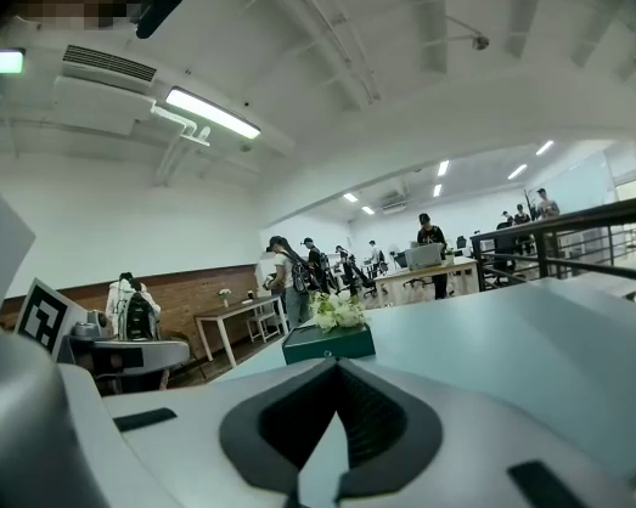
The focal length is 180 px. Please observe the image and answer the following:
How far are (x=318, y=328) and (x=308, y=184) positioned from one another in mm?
2938

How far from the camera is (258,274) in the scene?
3.619m

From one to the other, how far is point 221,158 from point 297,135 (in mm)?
1307

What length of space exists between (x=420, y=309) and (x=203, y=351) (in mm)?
3089

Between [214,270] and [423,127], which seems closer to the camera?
[423,127]

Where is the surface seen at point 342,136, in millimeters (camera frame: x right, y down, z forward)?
(360, -1904, 2732)

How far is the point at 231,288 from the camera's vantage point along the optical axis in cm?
312.7

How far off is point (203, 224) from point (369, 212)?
4.473 meters

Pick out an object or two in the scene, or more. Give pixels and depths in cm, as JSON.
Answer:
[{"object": "box", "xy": [328, 343], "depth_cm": 42.8}]

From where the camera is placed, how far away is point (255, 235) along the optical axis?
368.7 centimetres

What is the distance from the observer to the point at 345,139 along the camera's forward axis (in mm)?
2703

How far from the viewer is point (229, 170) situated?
321.7cm

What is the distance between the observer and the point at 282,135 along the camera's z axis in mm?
2862

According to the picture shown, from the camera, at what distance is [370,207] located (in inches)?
223.89

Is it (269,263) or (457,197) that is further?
(457,197)

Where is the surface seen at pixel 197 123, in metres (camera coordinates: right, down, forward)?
(-1.610, -1.750, 1.989)

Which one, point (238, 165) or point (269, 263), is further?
point (269, 263)

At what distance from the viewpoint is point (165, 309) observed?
215.9 centimetres
